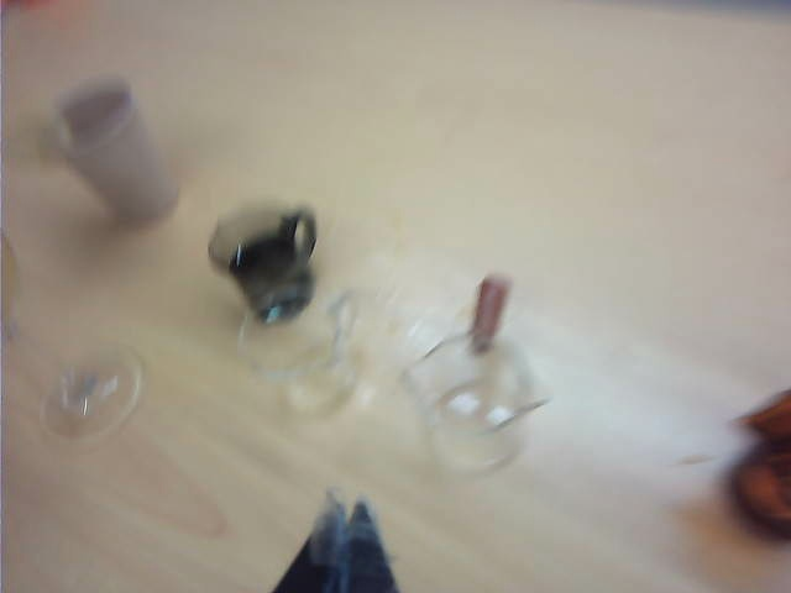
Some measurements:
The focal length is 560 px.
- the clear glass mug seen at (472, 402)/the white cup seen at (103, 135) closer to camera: clear glass mug
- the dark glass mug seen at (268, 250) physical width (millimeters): 61
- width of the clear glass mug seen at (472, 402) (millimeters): 70
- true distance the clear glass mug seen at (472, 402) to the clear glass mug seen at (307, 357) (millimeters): 116
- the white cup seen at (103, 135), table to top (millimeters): 92
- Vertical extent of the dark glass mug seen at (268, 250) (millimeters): 56
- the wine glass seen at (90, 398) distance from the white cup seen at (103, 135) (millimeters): 188
